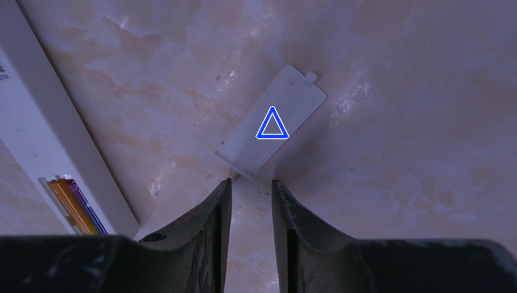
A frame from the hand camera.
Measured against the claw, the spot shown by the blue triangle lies right.
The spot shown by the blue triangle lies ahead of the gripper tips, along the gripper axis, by 1.5 cm.
